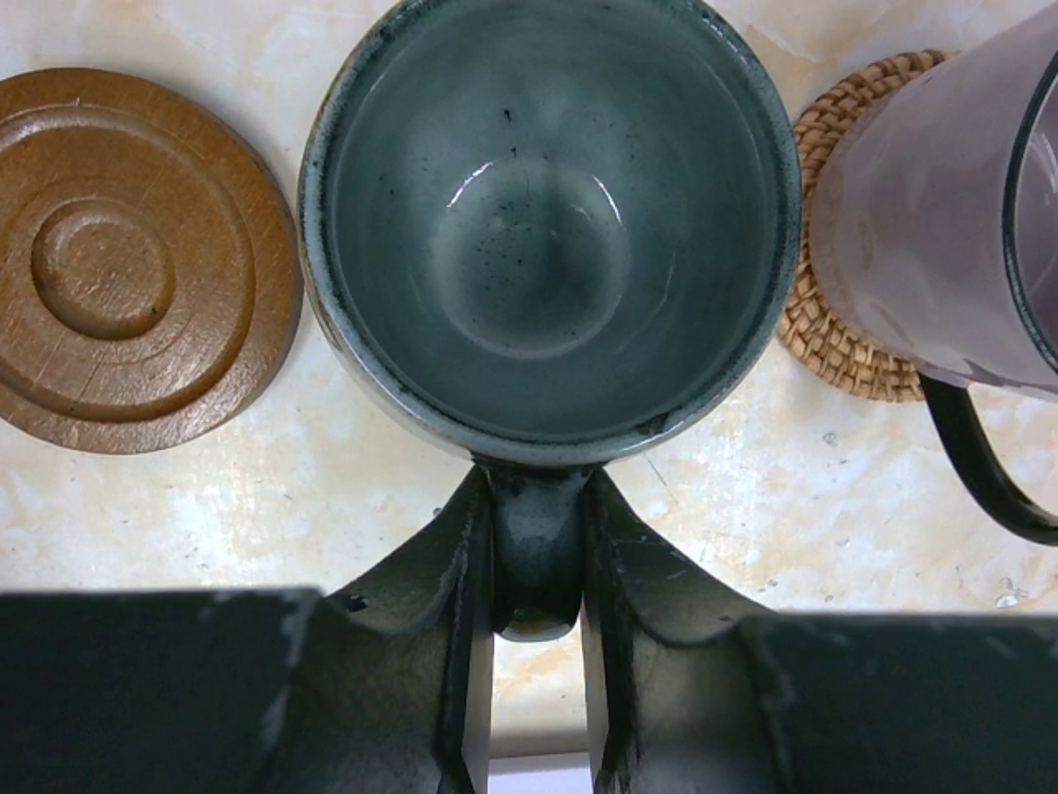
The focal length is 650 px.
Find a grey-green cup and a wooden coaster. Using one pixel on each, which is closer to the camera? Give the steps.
Grey-green cup: pixel (549, 202), depth ≈ 12.6 cm
Wooden coaster: pixel (152, 280), depth ≈ 19.1 cm
Depths: 12.6 < 19.1
Closer: grey-green cup
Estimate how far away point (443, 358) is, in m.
0.117
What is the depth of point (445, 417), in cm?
10.1
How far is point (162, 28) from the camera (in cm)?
18.3
